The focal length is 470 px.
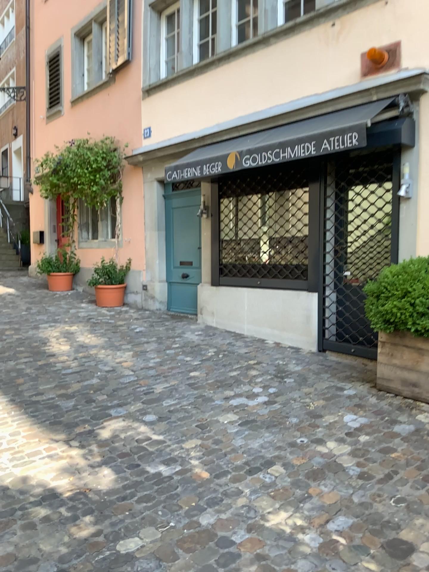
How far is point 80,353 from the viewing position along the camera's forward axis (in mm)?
4914

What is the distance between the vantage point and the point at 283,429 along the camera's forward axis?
317 cm

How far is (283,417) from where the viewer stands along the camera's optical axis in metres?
3.36

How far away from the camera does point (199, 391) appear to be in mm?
3881

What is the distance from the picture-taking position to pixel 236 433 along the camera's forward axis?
3.08 meters

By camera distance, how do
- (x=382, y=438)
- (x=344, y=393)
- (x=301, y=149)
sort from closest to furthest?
(x=382, y=438), (x=344, y=393), (x=301, y=149)

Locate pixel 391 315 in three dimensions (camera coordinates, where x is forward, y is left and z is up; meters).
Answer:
(3.76, -1.39, -0.24)

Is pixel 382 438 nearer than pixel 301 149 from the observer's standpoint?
Yes

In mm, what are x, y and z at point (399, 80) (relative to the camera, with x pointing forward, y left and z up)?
(4258, -1656, 1830)

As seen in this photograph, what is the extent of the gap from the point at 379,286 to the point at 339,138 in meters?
1.32

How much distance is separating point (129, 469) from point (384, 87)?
3.89 meters

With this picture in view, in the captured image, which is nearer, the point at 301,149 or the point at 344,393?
the point at 344,393

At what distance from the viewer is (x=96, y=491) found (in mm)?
2385

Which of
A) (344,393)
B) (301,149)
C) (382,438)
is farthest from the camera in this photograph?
(301,149)

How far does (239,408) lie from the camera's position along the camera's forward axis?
3512mm

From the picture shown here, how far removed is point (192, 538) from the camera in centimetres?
204

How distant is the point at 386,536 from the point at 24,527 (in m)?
1.60

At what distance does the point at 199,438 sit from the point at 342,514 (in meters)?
1.05

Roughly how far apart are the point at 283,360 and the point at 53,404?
2.34 metres

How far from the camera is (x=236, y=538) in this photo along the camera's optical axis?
204cm

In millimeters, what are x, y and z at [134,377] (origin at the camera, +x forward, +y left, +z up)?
(4188, 718, -824)

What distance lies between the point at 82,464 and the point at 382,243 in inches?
135
